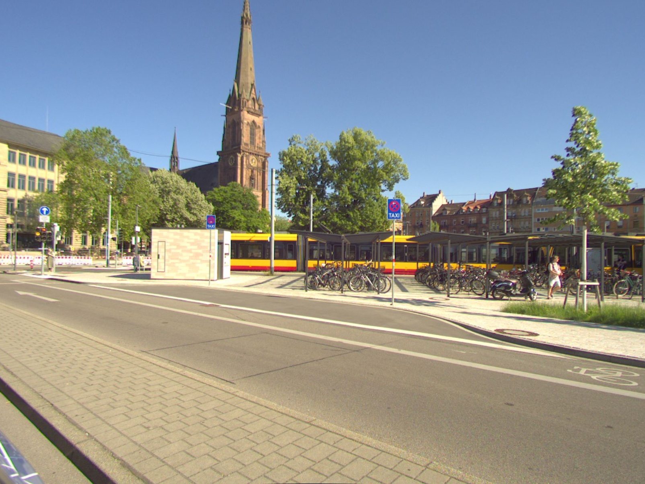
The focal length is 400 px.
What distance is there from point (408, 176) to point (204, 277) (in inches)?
1753

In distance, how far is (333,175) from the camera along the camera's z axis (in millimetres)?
59153

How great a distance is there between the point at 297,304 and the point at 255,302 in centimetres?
166

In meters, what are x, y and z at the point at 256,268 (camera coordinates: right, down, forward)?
(-5.48, 2.14, 33.42)

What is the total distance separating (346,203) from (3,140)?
58.0m

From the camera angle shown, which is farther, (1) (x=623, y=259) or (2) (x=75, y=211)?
(2) (x=75, y=211)

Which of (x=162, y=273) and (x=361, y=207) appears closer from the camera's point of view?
(x=162, y=273)

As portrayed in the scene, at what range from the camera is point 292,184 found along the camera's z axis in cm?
6070

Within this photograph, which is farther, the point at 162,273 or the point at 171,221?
the point at 171,221

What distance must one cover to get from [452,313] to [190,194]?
70.7 metres

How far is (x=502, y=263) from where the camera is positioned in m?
31.7

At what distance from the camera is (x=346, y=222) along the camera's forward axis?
197 feet

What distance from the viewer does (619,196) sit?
10944mm

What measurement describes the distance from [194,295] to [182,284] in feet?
19.1

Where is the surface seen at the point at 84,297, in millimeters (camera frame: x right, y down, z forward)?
(-8408, 1881, 14040)

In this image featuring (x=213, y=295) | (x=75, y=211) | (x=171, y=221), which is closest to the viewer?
(x=213, y=295)

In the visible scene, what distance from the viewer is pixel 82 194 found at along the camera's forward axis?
58458 millimetres

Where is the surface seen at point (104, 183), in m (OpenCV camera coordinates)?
(-33.49, -8.67, 61.17)

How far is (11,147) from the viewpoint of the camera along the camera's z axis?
68.1 metres

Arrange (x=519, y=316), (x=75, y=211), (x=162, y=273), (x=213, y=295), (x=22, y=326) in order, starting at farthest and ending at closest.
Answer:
(x=75, y=211) → (x=162, y=273) → (x=213, y=295) → (x=519, y=316) → (x=22, y=326)

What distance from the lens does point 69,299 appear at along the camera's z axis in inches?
517

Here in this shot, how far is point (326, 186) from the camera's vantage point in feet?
218

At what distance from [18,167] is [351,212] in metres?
58.5
